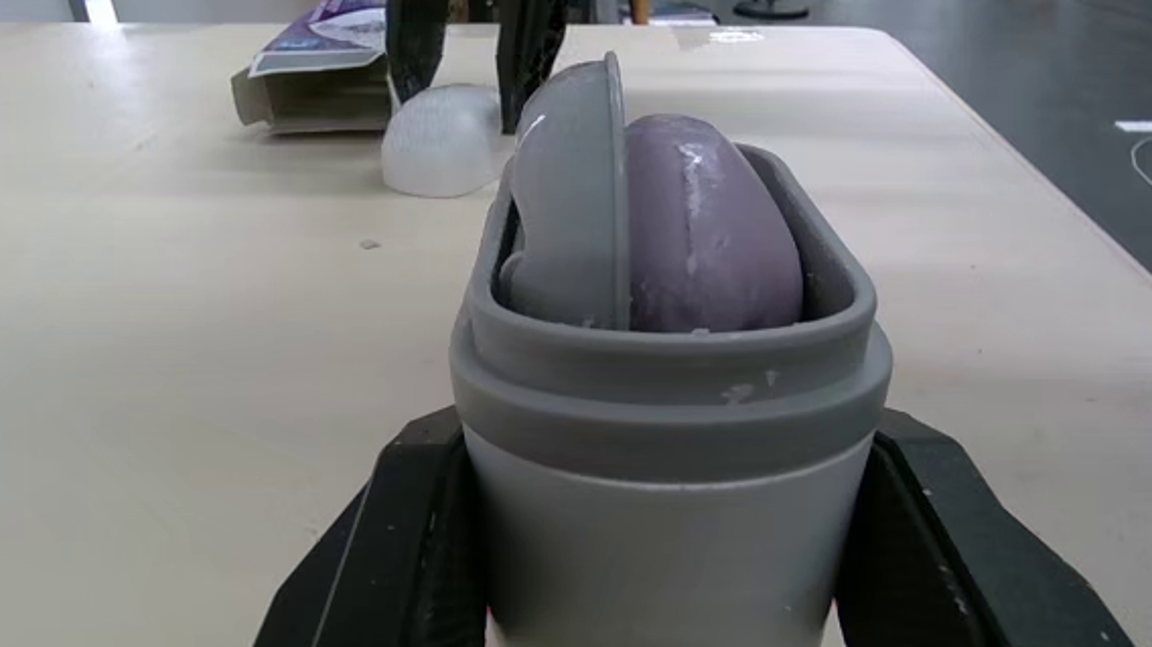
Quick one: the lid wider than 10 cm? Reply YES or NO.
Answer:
NO
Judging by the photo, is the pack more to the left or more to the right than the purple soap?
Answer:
Left
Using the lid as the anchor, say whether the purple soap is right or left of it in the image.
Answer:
Right
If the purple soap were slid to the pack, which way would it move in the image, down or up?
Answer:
Up
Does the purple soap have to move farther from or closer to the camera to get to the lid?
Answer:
Farther
